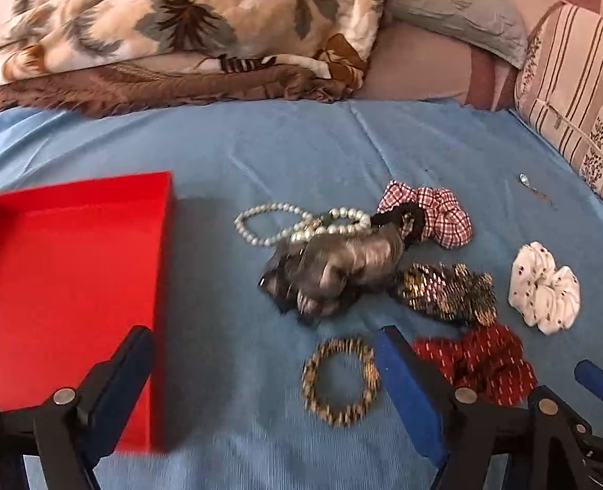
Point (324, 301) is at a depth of 0.193 m.
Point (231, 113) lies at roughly 0.420 m from the camera.
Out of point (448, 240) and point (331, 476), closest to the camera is point (331, 476).
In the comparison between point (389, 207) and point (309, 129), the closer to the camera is point (389, 207).
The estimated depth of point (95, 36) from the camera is 0.312 m.
